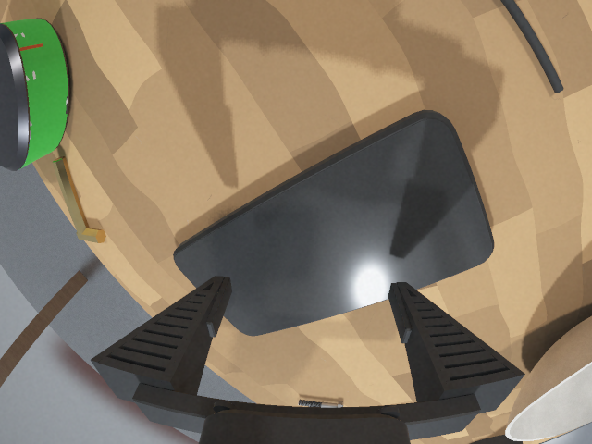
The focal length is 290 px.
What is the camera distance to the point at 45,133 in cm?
10.7

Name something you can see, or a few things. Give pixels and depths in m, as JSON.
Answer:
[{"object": "can", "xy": [28, 93], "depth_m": 0.084}, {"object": "bolt", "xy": [319, 403], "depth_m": 0.202}, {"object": "hex key", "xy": [75, 203], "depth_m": 0.147}, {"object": "phone", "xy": [348, 229], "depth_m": 0.109}]

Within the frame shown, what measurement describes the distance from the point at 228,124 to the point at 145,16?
0.202 ft

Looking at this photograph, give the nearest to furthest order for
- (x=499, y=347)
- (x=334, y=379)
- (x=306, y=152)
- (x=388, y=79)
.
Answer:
(x=388, y=79) → (x=306, y=152) → (x=499, y=347) → (x=334, y=379)

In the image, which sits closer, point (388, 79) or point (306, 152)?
point (388, 79)

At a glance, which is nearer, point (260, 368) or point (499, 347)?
point (499, 347)

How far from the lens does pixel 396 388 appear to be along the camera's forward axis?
0.583 ft

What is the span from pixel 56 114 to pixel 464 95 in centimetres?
18.2

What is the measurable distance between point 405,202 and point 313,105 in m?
0.047

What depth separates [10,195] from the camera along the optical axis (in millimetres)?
1548

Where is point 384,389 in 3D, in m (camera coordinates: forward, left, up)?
(0.181, -0.062, -0.122)

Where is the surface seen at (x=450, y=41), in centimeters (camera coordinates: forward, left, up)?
(7.3, -4.9, 5.9)

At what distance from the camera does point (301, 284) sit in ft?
0.425

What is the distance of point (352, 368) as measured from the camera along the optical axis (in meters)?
0.172

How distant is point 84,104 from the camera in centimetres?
11.6

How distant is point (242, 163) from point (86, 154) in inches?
3.87

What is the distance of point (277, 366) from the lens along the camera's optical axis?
0.190 meters

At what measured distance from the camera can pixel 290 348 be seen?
6.80 inches
